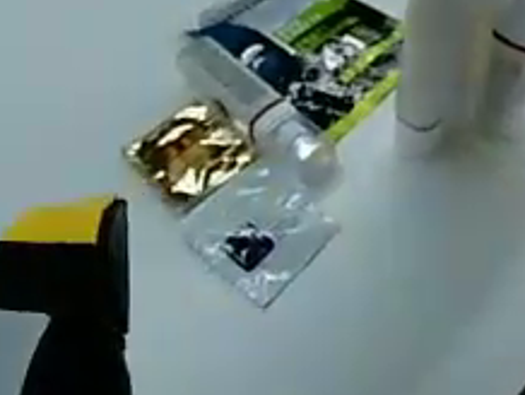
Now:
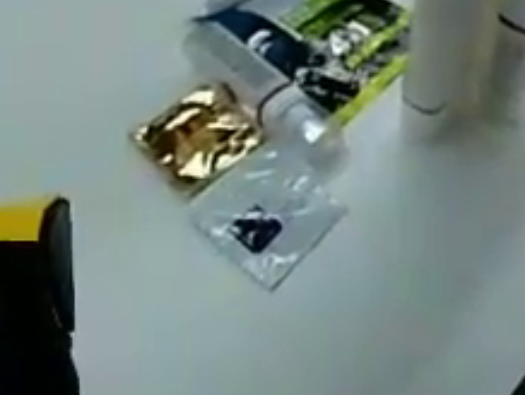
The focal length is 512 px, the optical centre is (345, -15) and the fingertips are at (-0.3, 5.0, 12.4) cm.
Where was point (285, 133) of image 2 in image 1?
[277, 150]
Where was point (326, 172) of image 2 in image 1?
[319, 189]
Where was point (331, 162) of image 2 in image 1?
[324, 179]
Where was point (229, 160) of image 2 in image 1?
[222, 176]
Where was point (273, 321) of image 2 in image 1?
[266, 338]
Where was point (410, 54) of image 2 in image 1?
[403, 70]
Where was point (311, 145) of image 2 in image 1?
[304, 163]
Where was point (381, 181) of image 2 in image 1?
[375, 198]
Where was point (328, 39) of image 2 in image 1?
[322, 53]
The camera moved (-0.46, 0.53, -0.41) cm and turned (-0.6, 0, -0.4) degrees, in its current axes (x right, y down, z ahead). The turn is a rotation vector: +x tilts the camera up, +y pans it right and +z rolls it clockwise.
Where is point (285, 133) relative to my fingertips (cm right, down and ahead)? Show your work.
Same point in image 1: (277, 150)
Lens distortion: too large to triangulate
Depth by eye ≈ 28.1 cm
Right of the camera ≈ -3.4 cm
Down from the camera ≈ 8.4 cm
From the fingertips = (right, down, depth) - fingertips = (-3.4, 8.4, 28.1) - (-0.3, 5.0, 12.4) = (-3.1, 3.4, 15.7) cm
Between the fingers? no
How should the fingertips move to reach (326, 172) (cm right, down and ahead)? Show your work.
Same point in image 1: (319, 189)
Lens distortion: too large to triangulate
Depth by eye ≈ 27.8 cm
Right of the camera ≈ -1.1 cm
Down from the camera ≈ 10.6 cm
From the fingertips = (right, down, depth) - fingertips = (-1.1, 10.6, 27.8) - (-0.3, 5.0, 12.4) = (-0.8, 5.6, 15.4) cm
Between the fingers? no
